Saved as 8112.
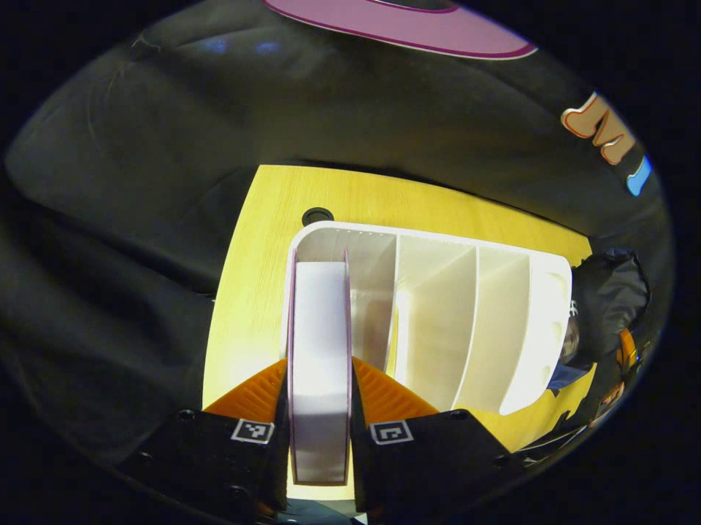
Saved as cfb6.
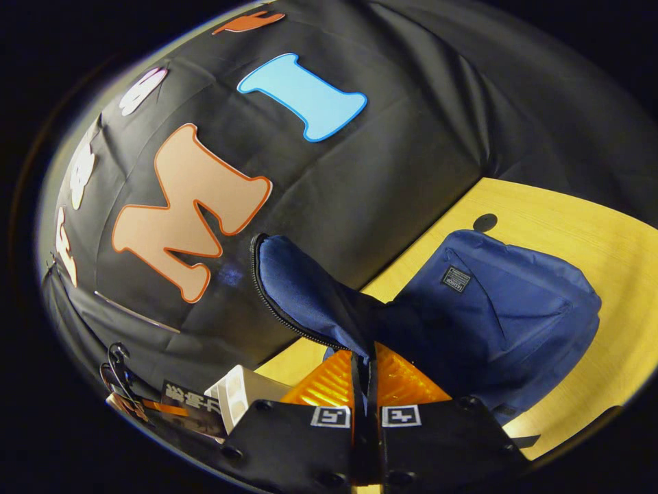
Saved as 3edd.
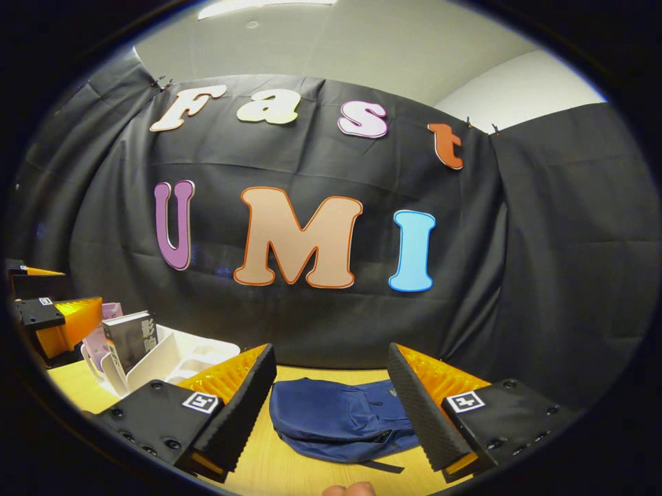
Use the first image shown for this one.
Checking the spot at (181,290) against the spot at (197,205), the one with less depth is the spot at (197,205).
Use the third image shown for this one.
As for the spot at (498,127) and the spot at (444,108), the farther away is the spot at (444,108).
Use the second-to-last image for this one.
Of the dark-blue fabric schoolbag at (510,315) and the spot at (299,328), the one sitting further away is the dark-blue fabric schoolbag at (510,315).
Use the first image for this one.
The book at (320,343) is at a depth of 120 millimetres.
